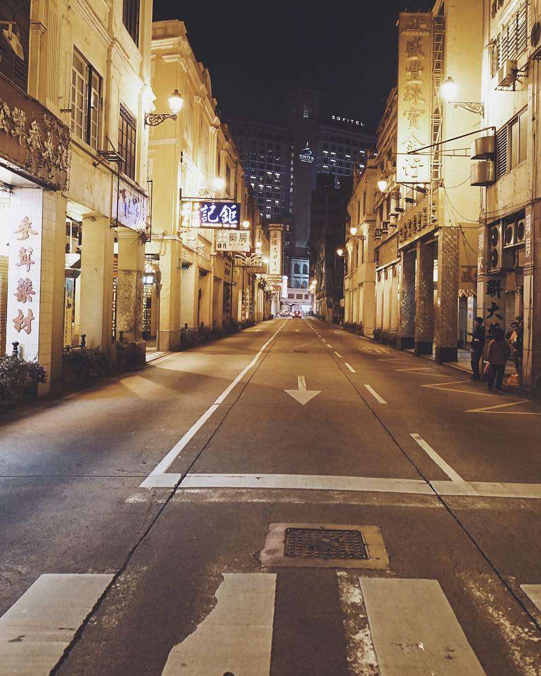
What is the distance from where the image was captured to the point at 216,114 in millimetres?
36087

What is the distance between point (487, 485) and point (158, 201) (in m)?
22.6

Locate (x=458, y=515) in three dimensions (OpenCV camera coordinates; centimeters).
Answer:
(193, 181, 538)

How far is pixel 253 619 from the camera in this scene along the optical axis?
359cm

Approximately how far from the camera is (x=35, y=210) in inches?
481

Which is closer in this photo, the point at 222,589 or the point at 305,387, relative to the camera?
the point at 222,589

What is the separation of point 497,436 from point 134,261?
1490 cm

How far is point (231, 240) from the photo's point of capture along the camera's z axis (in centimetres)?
3154

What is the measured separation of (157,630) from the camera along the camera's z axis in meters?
3.50

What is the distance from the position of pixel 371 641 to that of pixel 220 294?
37.2 meters

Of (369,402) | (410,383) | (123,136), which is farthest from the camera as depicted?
(123,136)

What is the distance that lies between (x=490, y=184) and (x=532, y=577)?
16527 millimetres

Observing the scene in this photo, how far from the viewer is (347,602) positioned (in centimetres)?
380

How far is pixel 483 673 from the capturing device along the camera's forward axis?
119 inches

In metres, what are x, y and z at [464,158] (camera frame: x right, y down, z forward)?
(8.51, -7.89, 22.02)

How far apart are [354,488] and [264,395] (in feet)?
21.6

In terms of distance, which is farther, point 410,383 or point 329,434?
point 410,383

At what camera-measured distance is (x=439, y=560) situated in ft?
14.5

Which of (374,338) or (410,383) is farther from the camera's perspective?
(374,338)

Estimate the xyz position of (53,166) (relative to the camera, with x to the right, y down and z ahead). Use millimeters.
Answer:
(-5045, -4006, 12292)

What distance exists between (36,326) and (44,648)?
10197mm

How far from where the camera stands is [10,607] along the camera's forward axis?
3.83 meters

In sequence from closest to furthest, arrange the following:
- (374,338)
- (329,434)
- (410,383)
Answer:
(329,434) → (410,383) → (374,338)
